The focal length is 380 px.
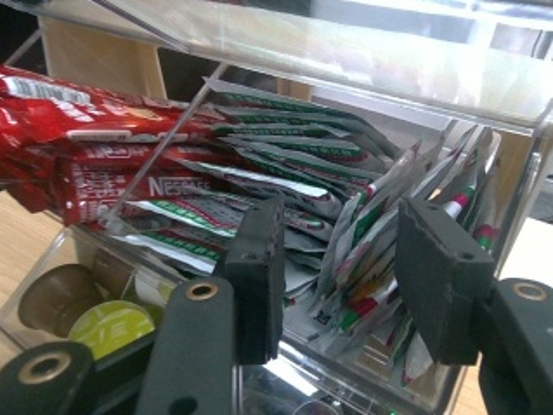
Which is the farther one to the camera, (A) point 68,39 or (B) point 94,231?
(A) point 68,39

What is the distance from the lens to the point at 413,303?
0.088 m

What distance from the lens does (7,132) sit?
137 mm

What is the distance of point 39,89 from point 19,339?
17.4 centimetres

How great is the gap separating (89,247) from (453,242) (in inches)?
11.13

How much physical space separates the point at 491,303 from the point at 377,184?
0.083 meters

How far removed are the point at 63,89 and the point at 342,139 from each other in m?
0.125

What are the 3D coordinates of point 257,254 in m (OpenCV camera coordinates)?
(-0.004, 0.009, 0.075)

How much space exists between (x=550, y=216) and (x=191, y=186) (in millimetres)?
1665

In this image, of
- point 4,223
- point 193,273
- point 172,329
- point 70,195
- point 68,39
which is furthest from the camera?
point 4,223

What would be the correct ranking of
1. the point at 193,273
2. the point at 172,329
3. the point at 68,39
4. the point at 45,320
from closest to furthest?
the point at 172,329, the point at 193,273, the point at 68,39, the point at 45,320

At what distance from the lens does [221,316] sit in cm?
6.1

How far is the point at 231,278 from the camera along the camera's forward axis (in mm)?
73

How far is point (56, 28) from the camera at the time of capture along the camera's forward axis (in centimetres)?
23.2

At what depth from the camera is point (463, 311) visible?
71 mm

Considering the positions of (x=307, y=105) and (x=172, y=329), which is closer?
(x=172, y=329)

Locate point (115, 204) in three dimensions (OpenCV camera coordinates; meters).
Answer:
(-0.061, -0.001, 0.148)

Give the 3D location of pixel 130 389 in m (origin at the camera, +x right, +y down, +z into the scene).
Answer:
(-0.024, 0.030, 0.063)

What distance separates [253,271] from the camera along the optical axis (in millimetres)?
73

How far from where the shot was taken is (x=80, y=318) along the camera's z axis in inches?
10.03

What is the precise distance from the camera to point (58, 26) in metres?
0.232

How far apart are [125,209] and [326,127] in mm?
84

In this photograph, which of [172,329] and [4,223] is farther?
[4,223]
